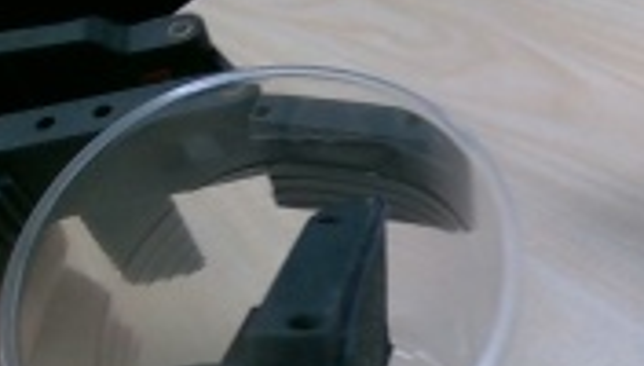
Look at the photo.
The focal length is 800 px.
Compute the depth of the point at (148, 250) in camera coordinates. (Unit: cm)

~15.7 centimeters

Could you estimate how far the point at (576, 364) is from the camera in cm?

~20.7 centimeters

Of the two, the point at (9, 232) and the point at (572, 265), which is closest to the camera?

The point at (9, 232)

At what distance from the camera does the point at (587, 137) appear in cm?

~26.4 centimeters

For the point at (642, 298) and the point at (517, 93), whose distance to the camera is larger?

The point at (517, 93)

The point at (9, 232) is how far from the point at (148, 250) in cm?

~2.4 centimeters

